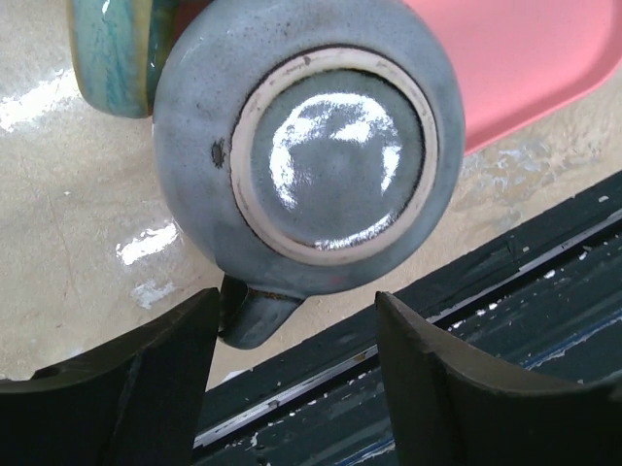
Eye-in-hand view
1. Pick whichever of the handle seen at column 254, row 315 and the pink tray seen at column 526, row 57 is closer to the fingertips.
handle
